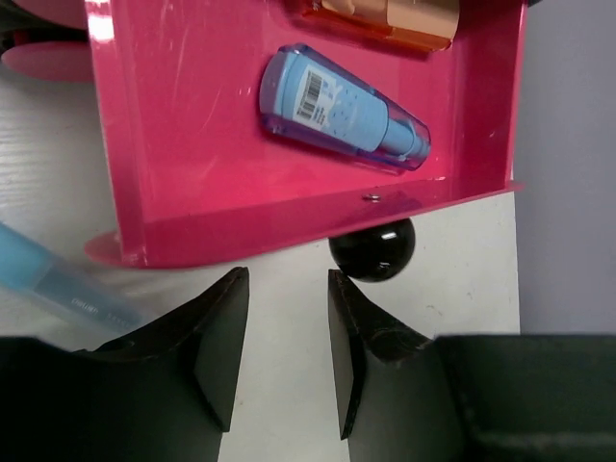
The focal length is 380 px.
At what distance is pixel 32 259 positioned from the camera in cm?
17.4

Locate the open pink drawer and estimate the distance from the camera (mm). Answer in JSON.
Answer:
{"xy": [193, 144], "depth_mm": 105}

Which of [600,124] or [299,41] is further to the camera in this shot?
[600,124]

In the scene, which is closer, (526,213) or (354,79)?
(354,79)

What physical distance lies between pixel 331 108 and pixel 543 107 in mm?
547

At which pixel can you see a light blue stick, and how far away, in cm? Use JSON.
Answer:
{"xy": [342, 110], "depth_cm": 12.4}

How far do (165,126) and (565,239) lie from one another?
0.616 metres

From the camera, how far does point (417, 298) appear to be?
15.81 inches

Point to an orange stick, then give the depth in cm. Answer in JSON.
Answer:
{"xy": [385, 19], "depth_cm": 13.4}

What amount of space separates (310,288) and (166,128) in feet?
0.730

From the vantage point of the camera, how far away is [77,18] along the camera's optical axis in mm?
127

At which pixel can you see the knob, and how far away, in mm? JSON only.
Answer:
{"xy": [372, 248], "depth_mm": 126}

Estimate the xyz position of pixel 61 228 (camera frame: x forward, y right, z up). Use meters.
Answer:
(0.195, -0.125, 0.003)

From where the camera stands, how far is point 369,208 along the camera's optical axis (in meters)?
0.119

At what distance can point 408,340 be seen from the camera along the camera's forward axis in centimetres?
7.7

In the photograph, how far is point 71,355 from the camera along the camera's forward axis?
4.1cm

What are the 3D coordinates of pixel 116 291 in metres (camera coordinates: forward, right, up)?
(0.211, -0.103, -0.032)

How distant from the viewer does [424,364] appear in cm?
4.0

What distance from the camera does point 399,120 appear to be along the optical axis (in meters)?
0.144

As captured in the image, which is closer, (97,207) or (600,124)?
(97,207)

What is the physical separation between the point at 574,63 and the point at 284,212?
573mm
